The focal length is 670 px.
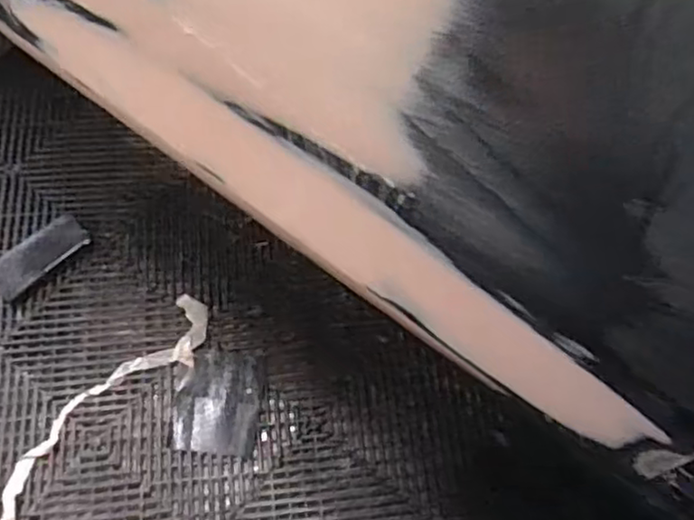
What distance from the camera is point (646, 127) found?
10.96 inches

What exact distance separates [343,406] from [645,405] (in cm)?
48.5

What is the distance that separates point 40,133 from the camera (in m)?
1.047

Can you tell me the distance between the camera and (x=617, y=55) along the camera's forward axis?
0.263m

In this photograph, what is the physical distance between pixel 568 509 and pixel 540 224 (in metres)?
0.623

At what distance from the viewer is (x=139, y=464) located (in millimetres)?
867

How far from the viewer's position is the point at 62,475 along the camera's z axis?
0.853 metres

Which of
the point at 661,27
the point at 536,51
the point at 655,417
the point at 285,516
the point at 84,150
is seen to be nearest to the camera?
the point at 661,27

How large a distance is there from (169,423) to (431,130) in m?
0.652

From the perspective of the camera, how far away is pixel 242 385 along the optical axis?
91.0 cm

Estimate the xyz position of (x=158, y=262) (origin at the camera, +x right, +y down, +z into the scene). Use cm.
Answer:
(-27.7, 0.3, 98.3)

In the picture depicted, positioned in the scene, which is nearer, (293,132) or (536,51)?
(536,51)

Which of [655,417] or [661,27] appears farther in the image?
[655,417]

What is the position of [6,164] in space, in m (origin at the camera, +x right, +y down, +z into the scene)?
(-0.523, -0.146, 1.027)

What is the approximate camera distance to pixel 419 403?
0.913m

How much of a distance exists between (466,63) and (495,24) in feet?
0.096

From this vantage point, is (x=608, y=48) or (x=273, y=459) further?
(x=273, y=459)

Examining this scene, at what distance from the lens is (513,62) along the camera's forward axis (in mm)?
299

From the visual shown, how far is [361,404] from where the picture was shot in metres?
0.907

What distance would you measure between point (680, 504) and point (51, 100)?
3.338 feet

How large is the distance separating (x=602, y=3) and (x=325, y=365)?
0.729 metres

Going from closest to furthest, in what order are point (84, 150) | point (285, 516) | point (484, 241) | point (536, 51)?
point (536, 51), point (484, 241), point (285, 516), point (84, 150)

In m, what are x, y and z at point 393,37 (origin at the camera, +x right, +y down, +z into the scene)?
(0.023, -0.112, 0.339)
